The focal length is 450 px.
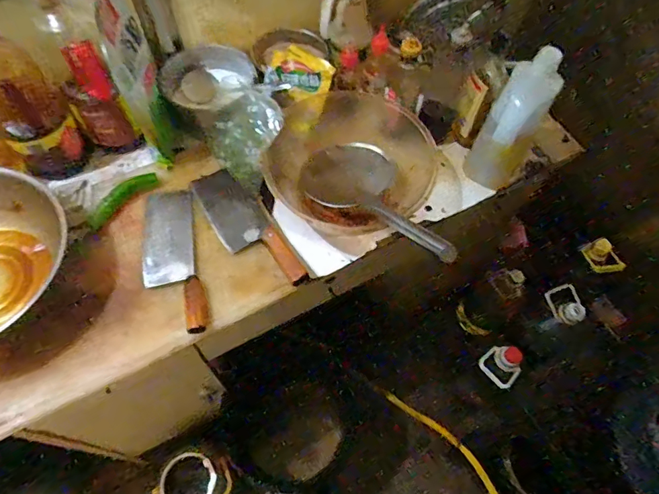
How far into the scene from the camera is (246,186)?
80.8 cm

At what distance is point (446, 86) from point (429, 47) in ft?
0.26

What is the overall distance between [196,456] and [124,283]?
562 mm

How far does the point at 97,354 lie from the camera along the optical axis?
0.72 metres

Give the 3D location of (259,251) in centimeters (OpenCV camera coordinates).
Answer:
(-11.7, 0.7, 76.4)

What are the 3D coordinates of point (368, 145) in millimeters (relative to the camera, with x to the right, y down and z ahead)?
(73, -190, 841)

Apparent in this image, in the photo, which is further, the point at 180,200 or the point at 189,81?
the point at 189,81

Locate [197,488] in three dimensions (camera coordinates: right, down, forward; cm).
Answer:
(-31.4, 57.5, 108.6)

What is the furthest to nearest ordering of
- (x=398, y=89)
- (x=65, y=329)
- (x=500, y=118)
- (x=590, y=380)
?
(x=398, y=89) → (x=500, y=118) → (x=65, y=329) → (x=590, y=380)

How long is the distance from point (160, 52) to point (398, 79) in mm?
459

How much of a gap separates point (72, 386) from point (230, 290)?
0.27 meters

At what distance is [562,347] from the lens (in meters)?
0.61

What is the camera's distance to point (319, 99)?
0.83 meters

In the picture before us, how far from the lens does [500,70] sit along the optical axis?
76.4 cm

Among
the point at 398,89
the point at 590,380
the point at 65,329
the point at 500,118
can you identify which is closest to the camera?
the point at 590,380

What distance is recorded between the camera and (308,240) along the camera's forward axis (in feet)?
2.70

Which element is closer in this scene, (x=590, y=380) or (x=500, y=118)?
(x=590, y=380)

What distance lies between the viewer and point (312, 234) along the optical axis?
2.705ft

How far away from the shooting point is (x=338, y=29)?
0.89m

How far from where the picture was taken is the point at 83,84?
0.75 m

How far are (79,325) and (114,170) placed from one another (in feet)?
0.98

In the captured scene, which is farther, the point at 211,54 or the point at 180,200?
the point at 211,54

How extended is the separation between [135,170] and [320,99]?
0.38 meters
